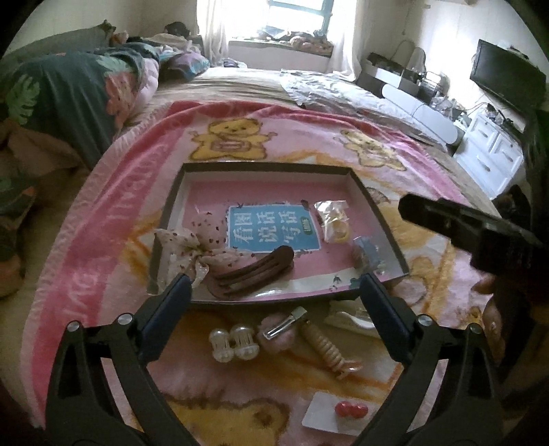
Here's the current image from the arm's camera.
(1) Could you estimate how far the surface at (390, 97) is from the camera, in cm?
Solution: Around 175.5 cm.
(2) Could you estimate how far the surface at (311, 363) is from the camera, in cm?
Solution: Around 17.5 cm.
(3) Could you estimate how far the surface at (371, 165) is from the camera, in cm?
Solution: Around 46.4 cm.
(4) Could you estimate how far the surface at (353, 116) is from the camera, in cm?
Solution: Around 71.1 cm.
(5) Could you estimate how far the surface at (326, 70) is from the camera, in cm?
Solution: Around 224.5 cm.
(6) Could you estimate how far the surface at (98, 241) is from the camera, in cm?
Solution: Around 23.5 cm.
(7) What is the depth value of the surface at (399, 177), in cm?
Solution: Around 45.1 cm.
